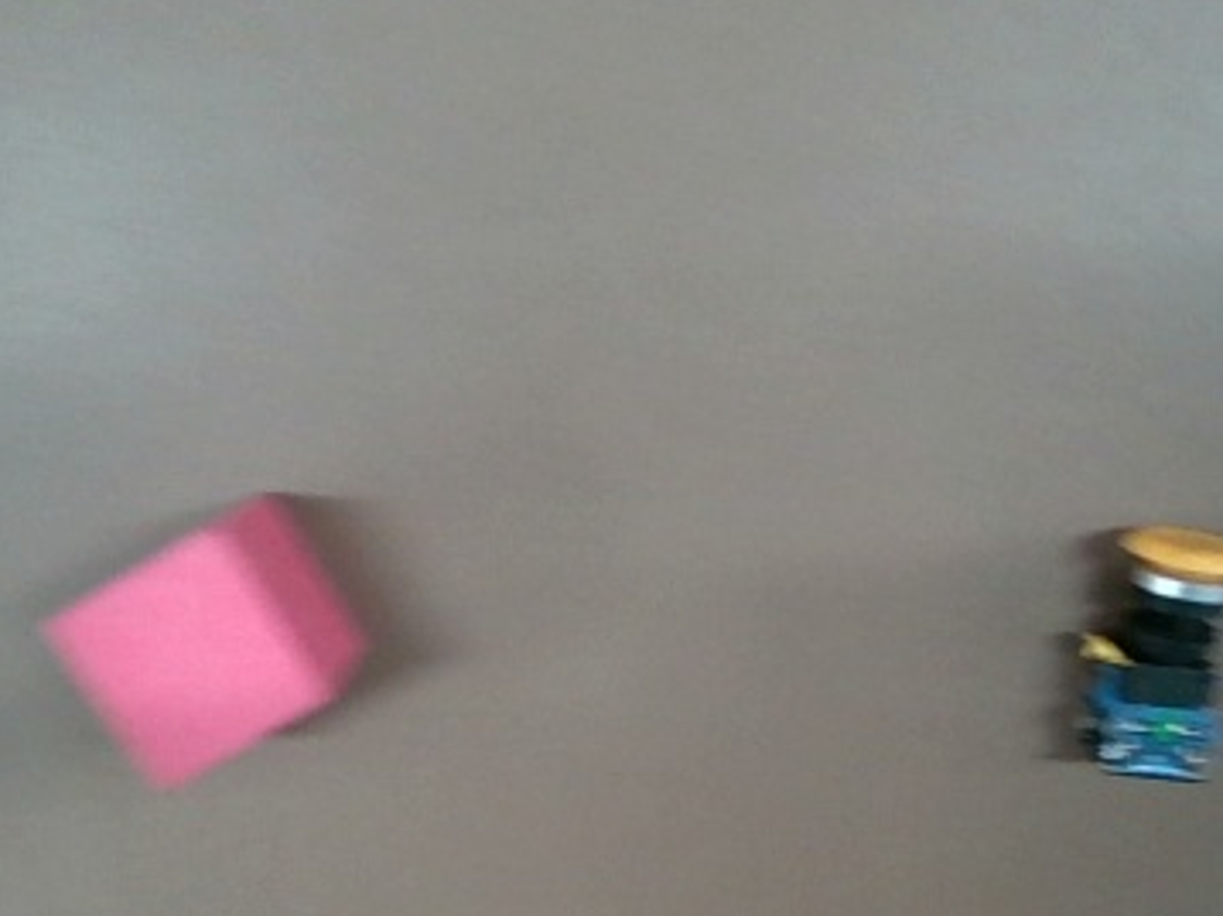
<question>Planning a pinch grasp on the pink cube: how wide is it? Report lengths in centimetres. Round it. Number only.</question>
<answer>8</answer>
<question>the depth at the button? Report lengths in centimetres. Round it. Number only.</question>
<answer>42</answer>
